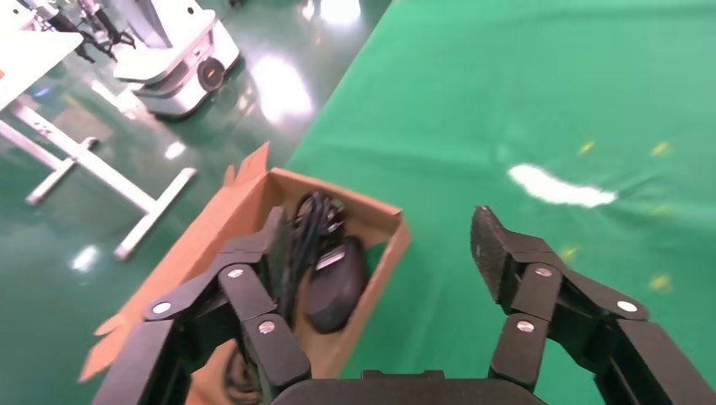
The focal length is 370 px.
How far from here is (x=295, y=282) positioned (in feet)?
1.23

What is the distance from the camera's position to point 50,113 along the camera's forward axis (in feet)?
8.71

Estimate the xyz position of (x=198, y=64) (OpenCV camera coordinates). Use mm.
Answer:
(-923, -821, 2103)

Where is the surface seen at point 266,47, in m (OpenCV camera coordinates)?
(-0.596, -1.025, 2.352)

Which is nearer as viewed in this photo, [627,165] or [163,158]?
[627,165]

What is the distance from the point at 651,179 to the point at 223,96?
223.3cm

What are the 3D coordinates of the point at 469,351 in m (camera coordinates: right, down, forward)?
(0.093, 0.121, 0.307)

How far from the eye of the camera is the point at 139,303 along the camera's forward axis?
0.51 meters

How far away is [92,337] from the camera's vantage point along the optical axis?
4.783 ft

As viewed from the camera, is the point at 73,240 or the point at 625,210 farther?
the point at 73,240

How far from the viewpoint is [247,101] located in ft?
6.86

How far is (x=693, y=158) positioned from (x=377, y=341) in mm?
339

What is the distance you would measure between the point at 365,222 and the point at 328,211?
41 millimetres

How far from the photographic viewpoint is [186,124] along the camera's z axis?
214.1 centimetres

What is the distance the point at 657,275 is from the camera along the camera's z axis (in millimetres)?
297

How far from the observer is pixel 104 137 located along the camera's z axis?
2.29 meters

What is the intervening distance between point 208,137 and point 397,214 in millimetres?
1929

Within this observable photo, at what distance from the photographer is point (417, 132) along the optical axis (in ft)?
1.49

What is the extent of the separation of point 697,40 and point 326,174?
0.45 meters

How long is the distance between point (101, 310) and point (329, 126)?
155.8 centimetres

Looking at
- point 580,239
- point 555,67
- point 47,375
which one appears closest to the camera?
point 580,239

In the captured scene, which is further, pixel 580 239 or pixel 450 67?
pixel 450 67

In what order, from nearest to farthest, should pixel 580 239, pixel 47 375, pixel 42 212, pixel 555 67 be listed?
pixel 580 239 < pixel 555 67 < pixel 47 375 < pixel 42 212
